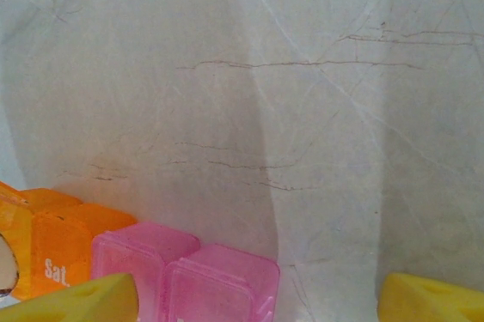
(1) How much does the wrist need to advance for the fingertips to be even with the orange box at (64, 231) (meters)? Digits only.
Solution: 0.021
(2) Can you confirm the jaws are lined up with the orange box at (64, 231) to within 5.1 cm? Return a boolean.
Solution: false
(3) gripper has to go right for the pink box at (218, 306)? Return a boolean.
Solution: false
